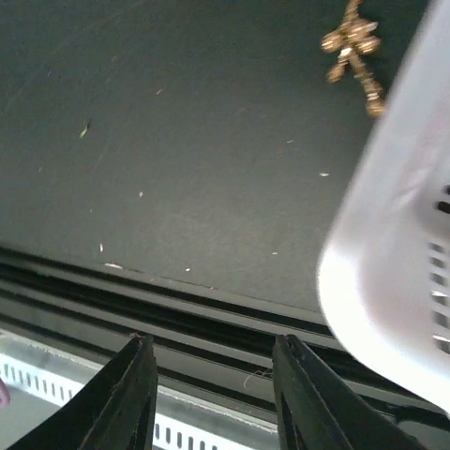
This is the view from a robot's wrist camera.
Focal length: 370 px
How distant is the small gold ornament located at (354, 47) from the gripper fingertips? (in centimetres)
=> 18.0 cm
